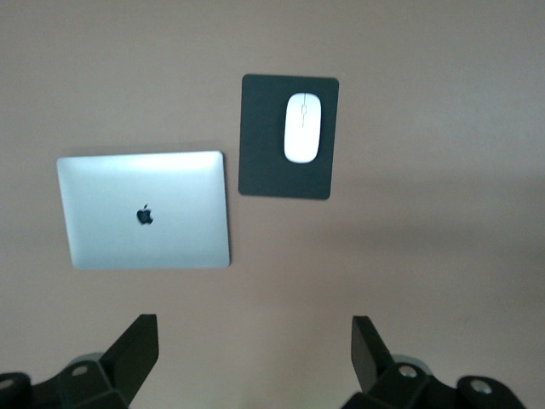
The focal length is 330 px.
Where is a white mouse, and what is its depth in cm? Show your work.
Position in the image: (302, 127)
Endpoints: (299, 163), (306, 93)
Apparent size = √((306 - 299)² + (163 - 93)²) = 70 px
Actual size ≈ 11.7 cm
Distance from the camera = focal length · actual size / apparent size = 330 · 11.7 / 70 = 55.2 cm
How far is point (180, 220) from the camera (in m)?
0.599
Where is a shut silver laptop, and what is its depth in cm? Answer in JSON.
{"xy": [146, 209], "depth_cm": 59.8}
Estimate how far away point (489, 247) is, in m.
0.594
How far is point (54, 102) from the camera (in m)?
0.577
